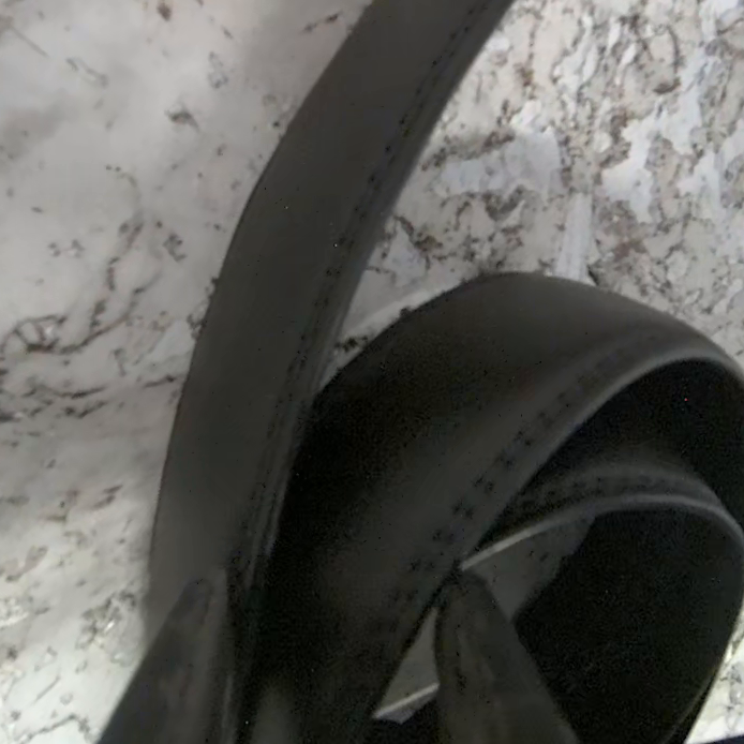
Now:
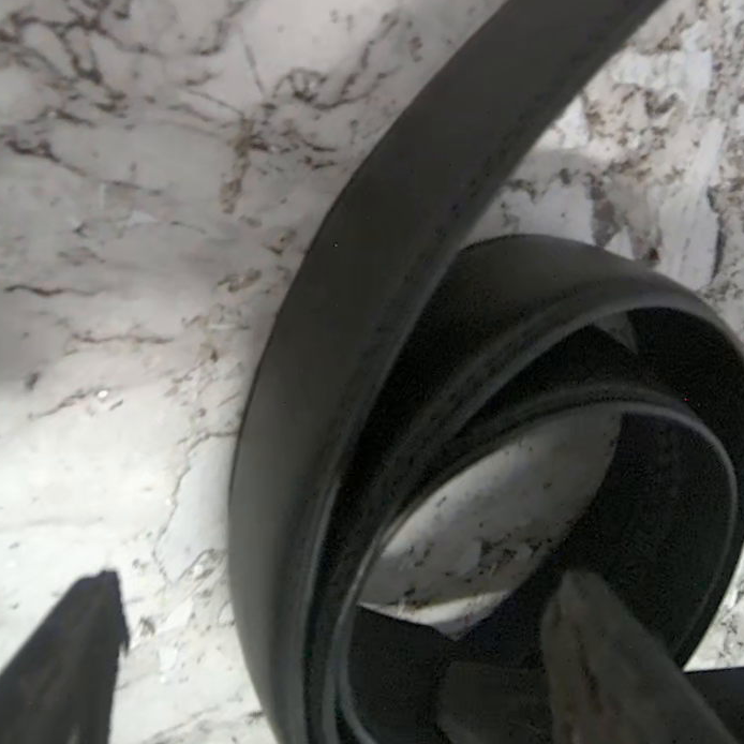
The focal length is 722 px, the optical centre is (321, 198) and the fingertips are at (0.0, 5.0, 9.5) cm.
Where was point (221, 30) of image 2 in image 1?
out of view
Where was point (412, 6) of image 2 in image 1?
[155, 205]
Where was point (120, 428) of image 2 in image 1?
out of view
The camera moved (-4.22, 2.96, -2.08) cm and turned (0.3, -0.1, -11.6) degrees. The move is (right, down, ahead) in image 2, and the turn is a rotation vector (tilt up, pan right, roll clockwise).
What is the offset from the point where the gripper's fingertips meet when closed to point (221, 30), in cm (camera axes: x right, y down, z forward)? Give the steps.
In image 1: out of view, so can't triangulate
Depth by eye ≈ 12.0 cm
Right of the camera ≈ -1.7 cm
Down from the camera ≈ -2.6 cm
From the fingertips = (right, down, depth) − fingertips = (-1.7, -2.6, 12.0) − (0.0, 5.0, 9.5) = (-1.7, -7.6, 2.5) cm
Between the fingers? no
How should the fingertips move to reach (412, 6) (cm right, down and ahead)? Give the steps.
In image 1: (155, 205)
Lens distortion: small
Without the rotation = (155, 205) rotated by (-0.3, 0.1, 11.6) degrees = (158, 175)
Disparity in x = 158 − 412 = -254 px
Pixels from centre = 158 − 321 = -163 px
Depth = (focal length × move right − pixels from centre × move ahead) ÷ disparity = (722 × (-4.22) − (-163) × (-2.08)) ÷ (-254) = (-3046.84 − 339.04) ÷ (-254) = -3385.88 ÷ (-254) = 13.3 cm
Right of the camera ≈ 1.7 cm
Down from the camera ≈ -3.3 cm
From the fingertips = (right, down, depth) − fingertips = (1.7, -3.3, 13.3) − (0.0, 5.0, 9.5) = (1.7, -8.3, 3.8) cm
Between the fingers? no
